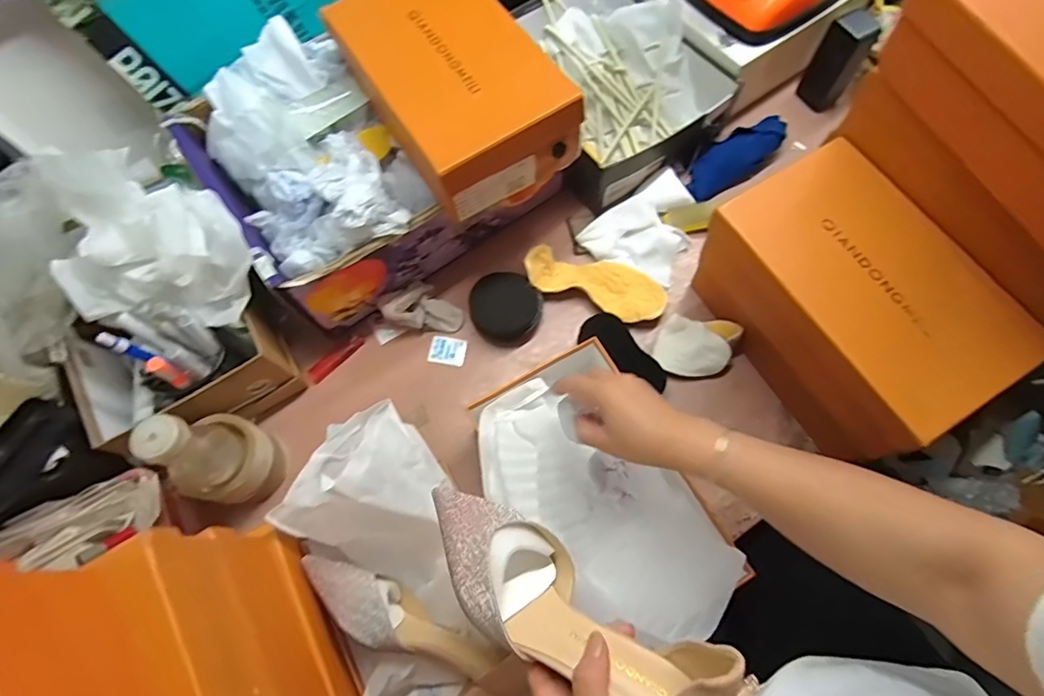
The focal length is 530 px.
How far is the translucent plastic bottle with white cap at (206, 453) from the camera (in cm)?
55.2
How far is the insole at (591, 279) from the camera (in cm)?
69.3
